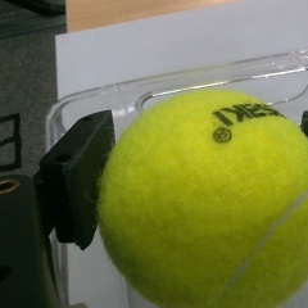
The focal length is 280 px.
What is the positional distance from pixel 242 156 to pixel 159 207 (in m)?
0.024

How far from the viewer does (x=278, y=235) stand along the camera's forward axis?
6.5 centimetres

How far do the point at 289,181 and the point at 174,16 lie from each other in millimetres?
196

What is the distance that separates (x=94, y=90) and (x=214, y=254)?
0.088 m

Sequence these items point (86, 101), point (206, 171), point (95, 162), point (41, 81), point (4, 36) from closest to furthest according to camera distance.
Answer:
point (206, 171) < point (95, 162) < point (86, 101) < point (41, 81) < point (4, 36)

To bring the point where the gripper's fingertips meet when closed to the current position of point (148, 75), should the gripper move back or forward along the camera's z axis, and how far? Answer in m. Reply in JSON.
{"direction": "forward", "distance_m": 0.101}

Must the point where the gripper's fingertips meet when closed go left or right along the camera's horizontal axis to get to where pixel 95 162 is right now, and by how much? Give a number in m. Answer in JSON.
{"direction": "left", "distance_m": 0.036}

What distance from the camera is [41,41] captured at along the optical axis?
1135 mm

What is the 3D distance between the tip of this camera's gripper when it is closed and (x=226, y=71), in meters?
0.036

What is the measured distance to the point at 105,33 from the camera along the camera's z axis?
0.745 ft

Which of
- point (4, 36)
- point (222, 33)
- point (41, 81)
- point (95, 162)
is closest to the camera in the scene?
point (95, 162)

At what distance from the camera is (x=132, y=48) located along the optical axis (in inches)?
8.57

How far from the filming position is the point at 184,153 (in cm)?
6.9

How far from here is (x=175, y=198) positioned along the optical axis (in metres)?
0.067

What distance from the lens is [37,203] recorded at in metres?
0.074

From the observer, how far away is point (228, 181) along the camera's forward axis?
0.064 meters

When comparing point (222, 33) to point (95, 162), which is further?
point (222, 33)

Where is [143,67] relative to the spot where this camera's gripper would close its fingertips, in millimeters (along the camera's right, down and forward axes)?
(-26, -60, 104)

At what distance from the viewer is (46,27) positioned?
1.149 meters

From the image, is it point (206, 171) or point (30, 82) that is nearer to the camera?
point (206, 171)

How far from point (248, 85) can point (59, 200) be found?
6.08 inches

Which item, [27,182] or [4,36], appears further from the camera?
[4,36]

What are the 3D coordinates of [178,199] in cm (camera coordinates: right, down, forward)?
(0.6, 1.1, 6.6)

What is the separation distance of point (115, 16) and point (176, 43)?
0.083 metres

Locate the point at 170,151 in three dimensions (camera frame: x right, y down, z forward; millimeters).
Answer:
(4, -1, 71)

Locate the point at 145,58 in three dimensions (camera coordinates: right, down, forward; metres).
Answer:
(-0.006, -0.072, 0.212)

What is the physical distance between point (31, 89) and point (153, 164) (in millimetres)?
1117
